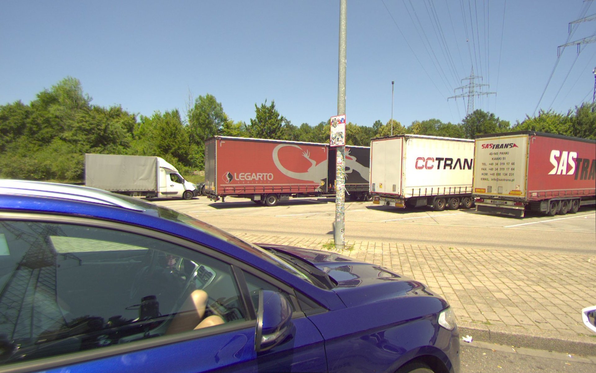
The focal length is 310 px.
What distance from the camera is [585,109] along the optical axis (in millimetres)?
37450

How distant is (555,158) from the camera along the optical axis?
15851 millimetres

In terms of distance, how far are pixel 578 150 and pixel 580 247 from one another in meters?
13.3

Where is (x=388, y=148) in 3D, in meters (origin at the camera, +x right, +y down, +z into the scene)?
(4.79, -2.11, 16.53)

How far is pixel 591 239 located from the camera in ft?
29.4

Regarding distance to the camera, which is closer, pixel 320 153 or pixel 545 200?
pixel 545 200

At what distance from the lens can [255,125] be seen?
142 ft

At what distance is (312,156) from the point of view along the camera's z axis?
2051 centimetres

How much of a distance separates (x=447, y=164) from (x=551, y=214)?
5.41m

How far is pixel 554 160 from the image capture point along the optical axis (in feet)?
51.7

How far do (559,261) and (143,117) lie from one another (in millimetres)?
49400

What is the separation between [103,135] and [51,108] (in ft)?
29.4

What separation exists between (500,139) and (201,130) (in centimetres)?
3455

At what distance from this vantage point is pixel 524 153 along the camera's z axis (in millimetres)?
14170

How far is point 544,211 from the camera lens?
15834 mm

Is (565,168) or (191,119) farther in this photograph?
(191,119)

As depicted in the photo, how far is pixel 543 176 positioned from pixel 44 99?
57040 mm

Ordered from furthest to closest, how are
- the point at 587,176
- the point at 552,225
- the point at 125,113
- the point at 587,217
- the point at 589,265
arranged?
the point at 125,113 → the point at 587,176 → the point at 587,217 → the point at 552,225 → the point at 589,265

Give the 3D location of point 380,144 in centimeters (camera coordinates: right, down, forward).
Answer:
(449, -238, 1705)

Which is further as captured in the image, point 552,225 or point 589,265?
point 552,225

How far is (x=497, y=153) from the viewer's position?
49.9 ft

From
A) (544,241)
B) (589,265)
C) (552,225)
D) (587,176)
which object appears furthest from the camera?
(587,176)

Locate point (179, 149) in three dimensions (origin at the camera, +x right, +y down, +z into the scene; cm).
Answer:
(-1452, -459, 3680)
